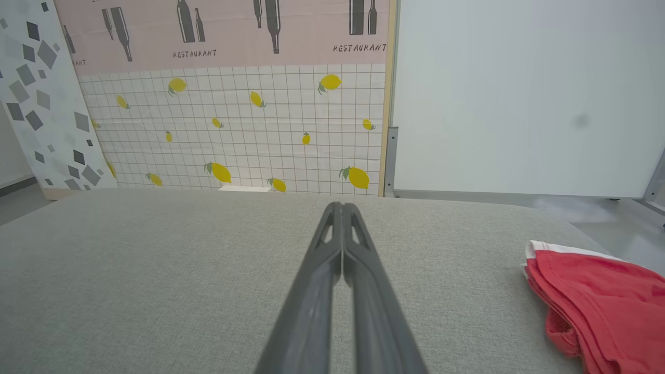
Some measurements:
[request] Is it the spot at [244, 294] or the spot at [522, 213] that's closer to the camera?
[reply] the spot at [244, 294]
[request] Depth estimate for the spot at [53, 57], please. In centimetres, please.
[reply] 100 cm
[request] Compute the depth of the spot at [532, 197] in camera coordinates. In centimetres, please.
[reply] 109 cm
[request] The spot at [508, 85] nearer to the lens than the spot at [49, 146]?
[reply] yes
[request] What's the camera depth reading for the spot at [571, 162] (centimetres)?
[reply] 101 cm
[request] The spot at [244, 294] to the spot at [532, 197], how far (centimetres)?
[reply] 125 cm
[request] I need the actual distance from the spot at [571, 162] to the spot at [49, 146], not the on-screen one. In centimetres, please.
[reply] 233 cm
